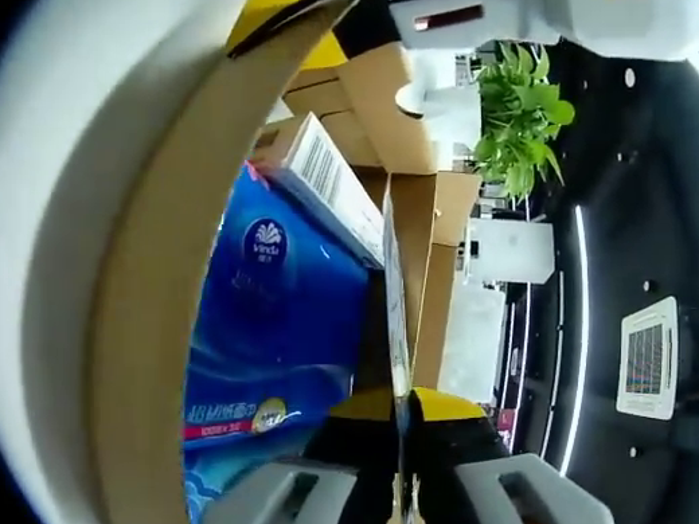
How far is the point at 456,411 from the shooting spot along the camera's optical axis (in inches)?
3.09

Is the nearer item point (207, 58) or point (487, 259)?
point (207, 58)

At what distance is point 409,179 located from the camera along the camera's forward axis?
0.697ft

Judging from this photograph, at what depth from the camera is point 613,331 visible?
193.3 centimetres

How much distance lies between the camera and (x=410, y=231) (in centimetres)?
19.9

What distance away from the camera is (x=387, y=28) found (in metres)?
0.078

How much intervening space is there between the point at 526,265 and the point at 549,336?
136.0 cm

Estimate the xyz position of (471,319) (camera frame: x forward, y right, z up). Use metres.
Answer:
(0.989, 0.457, -0.220)

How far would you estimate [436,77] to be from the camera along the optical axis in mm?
673

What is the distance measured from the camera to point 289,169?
0.094m

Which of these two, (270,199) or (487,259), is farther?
(487,259)

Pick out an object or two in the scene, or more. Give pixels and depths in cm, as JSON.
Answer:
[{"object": "potted plant", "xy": [519, 116], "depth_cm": 44.6}]

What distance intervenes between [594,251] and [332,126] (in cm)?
390.8

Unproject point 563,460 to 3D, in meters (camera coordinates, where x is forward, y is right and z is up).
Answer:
(2.167, 2.637, -2.639)

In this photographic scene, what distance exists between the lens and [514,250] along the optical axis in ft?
14.678

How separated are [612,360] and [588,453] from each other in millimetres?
1136

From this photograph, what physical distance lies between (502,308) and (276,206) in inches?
42.98

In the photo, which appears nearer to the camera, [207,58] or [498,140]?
[207,58]
